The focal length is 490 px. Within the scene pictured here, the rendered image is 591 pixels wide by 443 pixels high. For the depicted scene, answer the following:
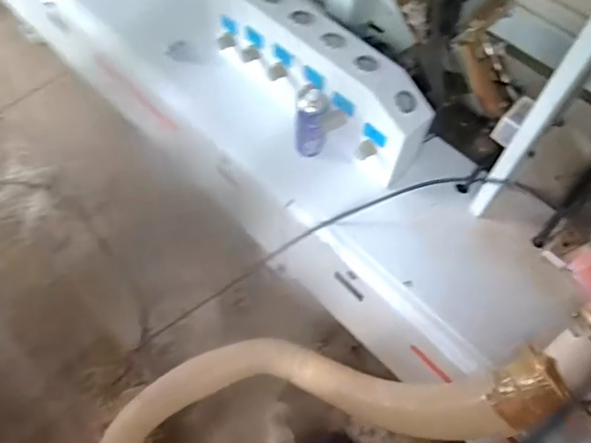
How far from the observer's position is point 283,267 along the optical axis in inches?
61.24

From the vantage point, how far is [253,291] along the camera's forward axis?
158.3cm

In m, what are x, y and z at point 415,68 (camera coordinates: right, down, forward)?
(0.317, -0.403, 1.298)

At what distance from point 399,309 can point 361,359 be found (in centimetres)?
45.2

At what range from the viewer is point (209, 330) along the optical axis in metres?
1.57

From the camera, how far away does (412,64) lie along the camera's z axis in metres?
1.29

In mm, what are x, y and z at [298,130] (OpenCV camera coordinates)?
(7, -217, 1172)

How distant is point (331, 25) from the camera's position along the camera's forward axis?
1040mm

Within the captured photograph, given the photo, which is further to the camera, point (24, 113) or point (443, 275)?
point (24, 113)

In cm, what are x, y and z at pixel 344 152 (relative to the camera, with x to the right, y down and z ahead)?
(11.2, -15.8, 112.8)

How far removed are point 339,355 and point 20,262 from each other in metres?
1.14

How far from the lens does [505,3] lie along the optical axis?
1.11 m

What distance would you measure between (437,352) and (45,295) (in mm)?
1302

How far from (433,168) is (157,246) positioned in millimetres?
994

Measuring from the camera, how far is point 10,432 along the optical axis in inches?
53.65

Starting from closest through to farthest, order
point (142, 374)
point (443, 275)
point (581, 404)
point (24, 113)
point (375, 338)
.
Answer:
point (581, 404) → point (443, 275) → point (375, 338) → point (142, 374) → point (24, 113)

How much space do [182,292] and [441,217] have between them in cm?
89.0

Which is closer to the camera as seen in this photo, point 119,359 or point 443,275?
point 443,275

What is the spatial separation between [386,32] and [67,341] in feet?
4.58

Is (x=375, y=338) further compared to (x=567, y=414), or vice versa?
(x=375, y=338)

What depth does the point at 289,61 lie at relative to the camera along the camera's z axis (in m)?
1.12

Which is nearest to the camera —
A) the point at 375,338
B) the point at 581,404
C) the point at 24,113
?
the point at 581,404

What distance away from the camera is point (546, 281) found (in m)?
1.04
